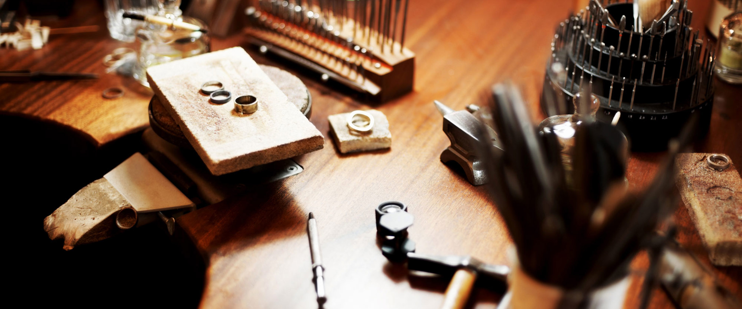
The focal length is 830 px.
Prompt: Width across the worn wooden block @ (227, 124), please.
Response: The worn wooden block @ (227, 124): about 9.4 cm.

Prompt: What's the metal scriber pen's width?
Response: Approximately 0.7 cm.

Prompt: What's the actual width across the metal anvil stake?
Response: About 5.1 cm across.

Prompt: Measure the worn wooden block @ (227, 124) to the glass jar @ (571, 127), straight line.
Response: 28.3 cm or so.

